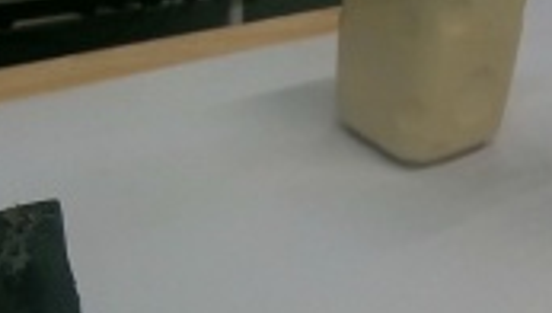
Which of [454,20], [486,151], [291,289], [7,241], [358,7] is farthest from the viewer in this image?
[486,151]

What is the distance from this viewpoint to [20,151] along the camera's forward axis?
1.304 feet

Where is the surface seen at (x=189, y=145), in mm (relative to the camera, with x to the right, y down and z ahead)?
(-48, -6, 406)

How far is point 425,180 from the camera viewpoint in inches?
14.86

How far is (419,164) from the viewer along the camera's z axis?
391 millimetres

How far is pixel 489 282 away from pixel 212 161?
16.7 cm

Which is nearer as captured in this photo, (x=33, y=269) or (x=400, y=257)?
(x=33, y=269)

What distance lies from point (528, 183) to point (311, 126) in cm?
13.4

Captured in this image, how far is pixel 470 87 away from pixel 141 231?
7.31 inches

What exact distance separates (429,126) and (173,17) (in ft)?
6.588

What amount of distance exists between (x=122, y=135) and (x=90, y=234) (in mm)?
96

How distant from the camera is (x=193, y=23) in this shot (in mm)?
2222

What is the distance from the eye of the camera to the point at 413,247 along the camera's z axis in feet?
1.064

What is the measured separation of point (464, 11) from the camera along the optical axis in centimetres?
33.9

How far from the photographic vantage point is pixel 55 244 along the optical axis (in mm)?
87

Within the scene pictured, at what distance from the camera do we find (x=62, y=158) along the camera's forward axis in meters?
0.392

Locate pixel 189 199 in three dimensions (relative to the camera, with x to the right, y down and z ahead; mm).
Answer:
(-43, 22, 358)

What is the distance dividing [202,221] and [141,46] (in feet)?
0.925

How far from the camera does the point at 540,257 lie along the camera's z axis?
319mm

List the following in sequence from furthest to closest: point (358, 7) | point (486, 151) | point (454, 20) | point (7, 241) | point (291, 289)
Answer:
point (486, 151), point (358, 7), point (454, 20), point (291, 289), point (7, 241)

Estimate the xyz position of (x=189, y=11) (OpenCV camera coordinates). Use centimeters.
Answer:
(-27.2, -46.7, 232.4)

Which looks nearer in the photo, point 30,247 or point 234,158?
point 30,247

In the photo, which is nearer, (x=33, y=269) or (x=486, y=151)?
(x=33, y=269)
